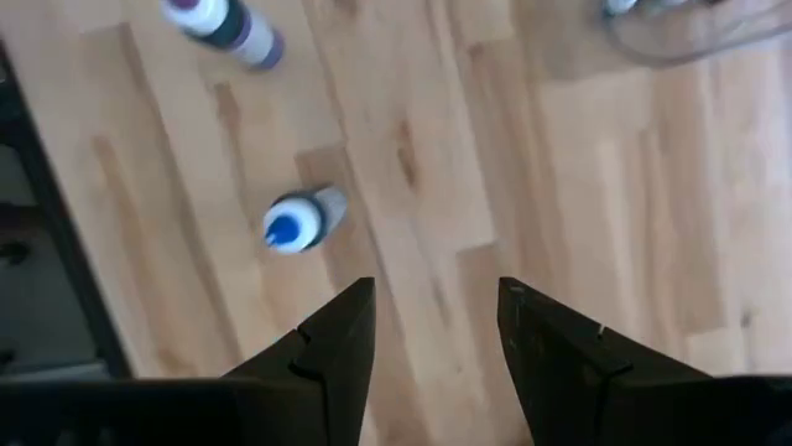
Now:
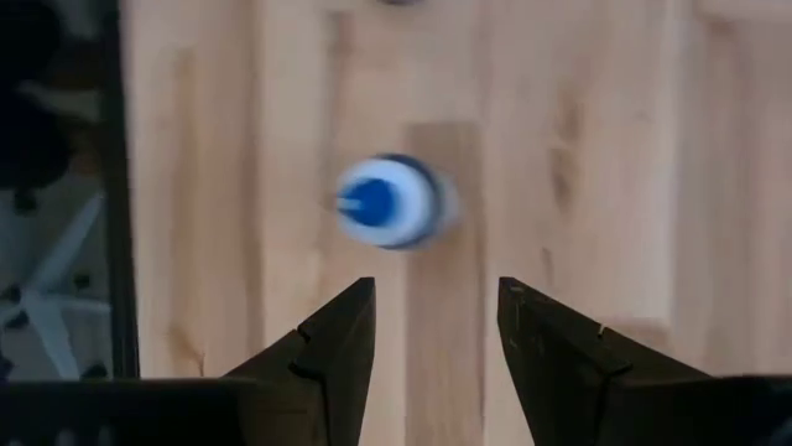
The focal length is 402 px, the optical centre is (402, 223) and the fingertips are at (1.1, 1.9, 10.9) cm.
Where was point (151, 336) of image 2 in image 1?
[143, 359]
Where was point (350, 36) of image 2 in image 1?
[234, 100]
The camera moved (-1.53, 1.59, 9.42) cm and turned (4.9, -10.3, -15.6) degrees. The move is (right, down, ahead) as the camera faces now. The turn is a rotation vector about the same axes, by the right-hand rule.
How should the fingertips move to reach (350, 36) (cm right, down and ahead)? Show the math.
Match in image 1: (234, 100)
Lens distortion: small
With the camera's turn undone = (234, 100) rotated by (-4.9, 10.3, 15.6) degrees = (347, 113)
Disparity in y = 113 - 36 = 77 px
Pixels from centre = 113 - 223 = -110 px
Depth = (focal length * move down - pixels from centre * move ahead) / disparity = (402 * 1.59 - (-110) * 9.42) / 77 = (639.18 - (-1036.2)) / 77 = 1675.38 / 77 = 21.8 cm
Right of the camera = (x - centre x) * depth / focal length = (350 - 402) * 21.8 / 402 = -2.8 cm
Down from the camera = (y - centre y) * depth / focal length = (36 - 223) * 21.8 / 402 = -10.1 cm
Offset = (right, down, depth) - fingertips = (-2.8, -10.1, 21.8) - (1.1, 1.9, 10.9) = (-3.9, -12.0, 10.9) cm
If I closed now, would that point be between the fingertips? no
